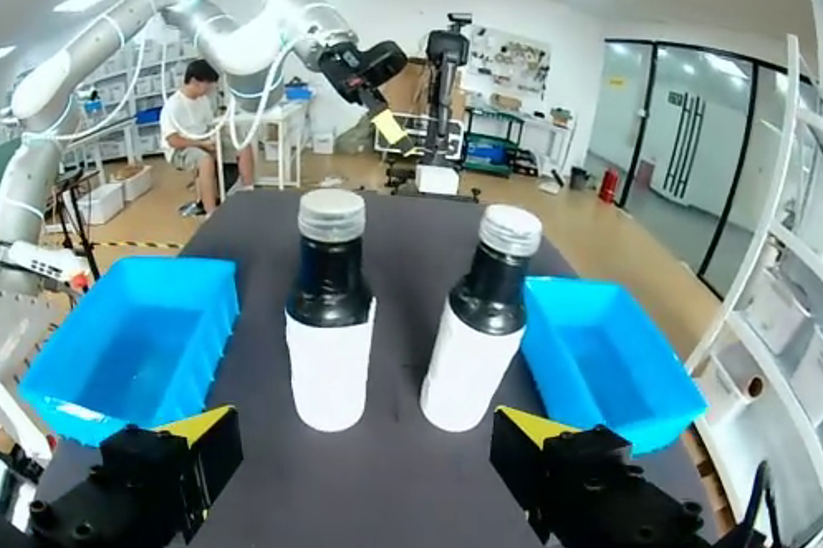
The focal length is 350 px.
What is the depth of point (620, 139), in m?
3.45
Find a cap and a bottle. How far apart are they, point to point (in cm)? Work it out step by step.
Cap: pixel (328, 211), depth ≈ 19.1 cm
Bottle: pixel (484, 318), depth ≈ 23.1 cm
Offset across the image ≈ 11.8 cm
Depth offset = 23.1 - 19.1 = 4.0 cm
Distance = sqrt(offset across the image^2 + depth offset^2) = sqrt(11.8^2 + 4.0^2) = 12.5 cm
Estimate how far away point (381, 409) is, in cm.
31.4
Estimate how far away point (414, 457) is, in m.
0.28
